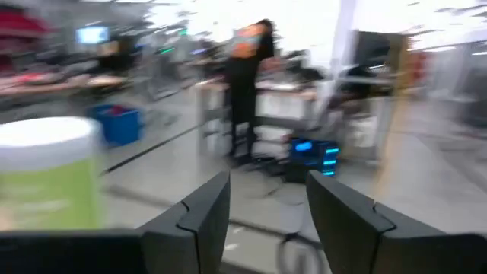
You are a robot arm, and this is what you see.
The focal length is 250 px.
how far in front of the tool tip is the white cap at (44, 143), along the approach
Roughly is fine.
0.14m

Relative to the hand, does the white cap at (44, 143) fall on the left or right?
left

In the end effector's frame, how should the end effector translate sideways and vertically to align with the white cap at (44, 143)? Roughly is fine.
0.22m left / 0.04m down

